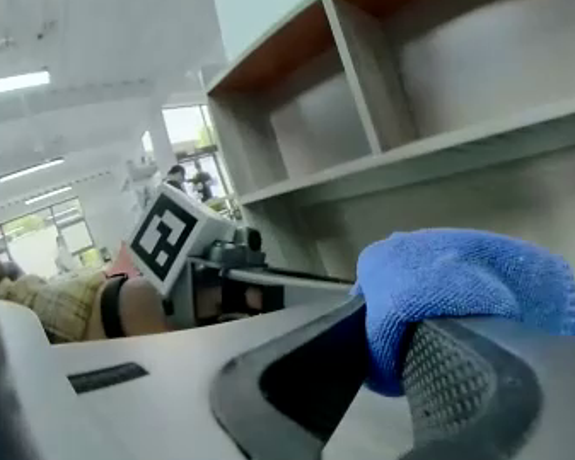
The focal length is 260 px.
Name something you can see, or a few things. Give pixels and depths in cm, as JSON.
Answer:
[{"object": "bunched blue cloth", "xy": [463, 270], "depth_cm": 7.5}]

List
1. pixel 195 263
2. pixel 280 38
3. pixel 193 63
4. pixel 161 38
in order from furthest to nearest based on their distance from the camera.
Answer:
pixel 193 63 > pixel 161 38 > pixel 280 38 > pixel 195 263

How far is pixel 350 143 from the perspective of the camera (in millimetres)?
431

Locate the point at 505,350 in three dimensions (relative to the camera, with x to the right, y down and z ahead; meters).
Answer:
(0.052, 0.036, 0.051)

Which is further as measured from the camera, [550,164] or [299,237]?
[299,237]

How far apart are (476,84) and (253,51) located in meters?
0.336

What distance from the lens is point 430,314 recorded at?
0.249ft

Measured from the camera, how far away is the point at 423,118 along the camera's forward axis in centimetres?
31.8

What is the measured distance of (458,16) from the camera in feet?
0.696

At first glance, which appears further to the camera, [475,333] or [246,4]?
[246,4]

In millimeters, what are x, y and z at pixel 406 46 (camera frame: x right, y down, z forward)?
(159, -268, 286)

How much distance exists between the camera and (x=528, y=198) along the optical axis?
0.255 metres

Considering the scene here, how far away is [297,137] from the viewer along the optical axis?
51.7cm

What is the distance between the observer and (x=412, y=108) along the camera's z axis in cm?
32.5

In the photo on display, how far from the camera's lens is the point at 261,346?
0.259 feet

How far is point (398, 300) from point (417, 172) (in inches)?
12.86

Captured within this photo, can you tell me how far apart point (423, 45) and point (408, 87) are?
0.070m

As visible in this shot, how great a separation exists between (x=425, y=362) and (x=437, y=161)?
0.323 meters
